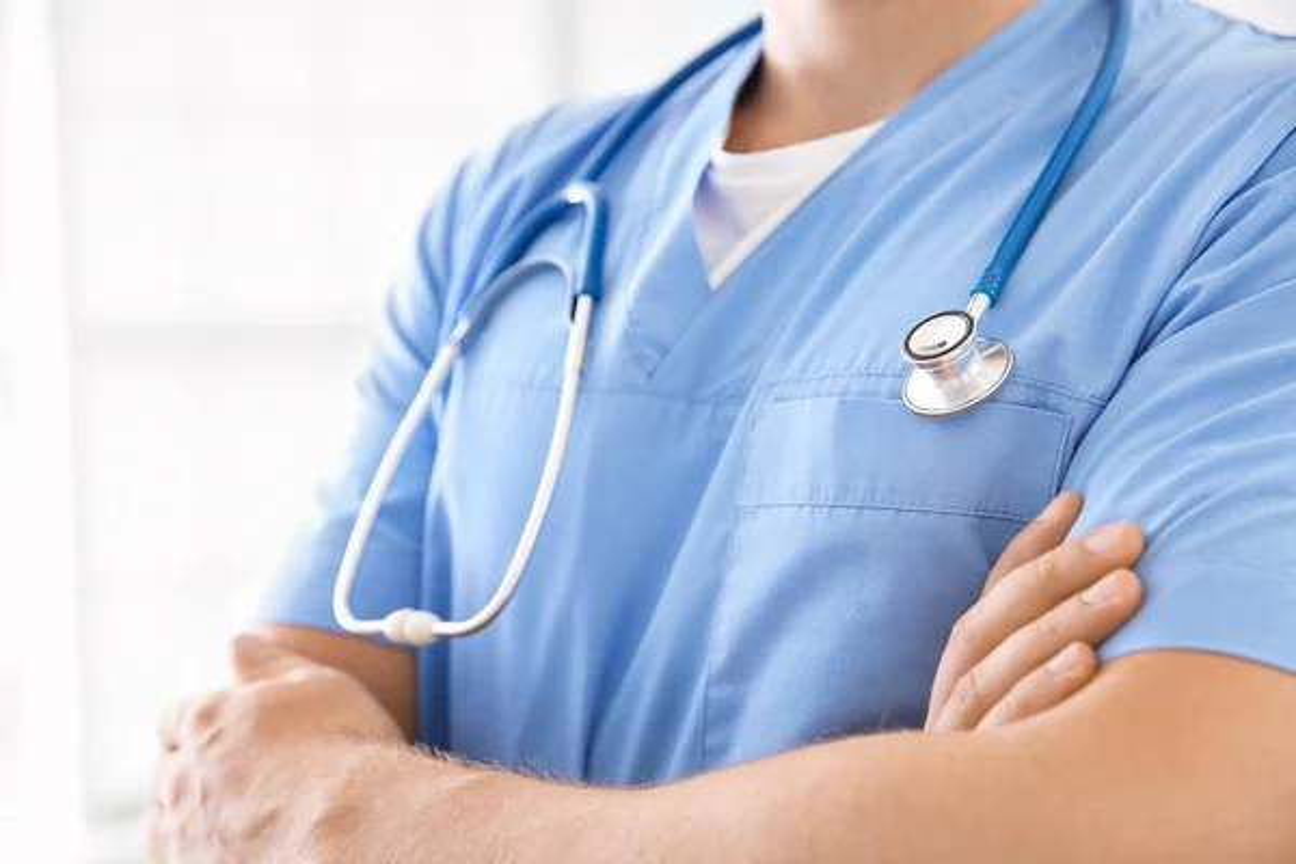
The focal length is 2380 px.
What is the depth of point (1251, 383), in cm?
86.9
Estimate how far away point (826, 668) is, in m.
0.934
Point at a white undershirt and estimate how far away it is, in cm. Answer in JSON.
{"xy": [761, 195], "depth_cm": 106.0}
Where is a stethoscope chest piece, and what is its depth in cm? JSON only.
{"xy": [951, 366], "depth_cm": 92.0}
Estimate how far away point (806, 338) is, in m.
0.998
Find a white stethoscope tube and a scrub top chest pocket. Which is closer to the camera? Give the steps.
White stethoscope tube: pixel (394, 454), depth ≈ 109.6 cm
Scrub top chest pocket: pixel (860, 560), depth ≈ 93.3 cm
Depths: 93.3 < 109.6
Answer: scrub top chest pocket
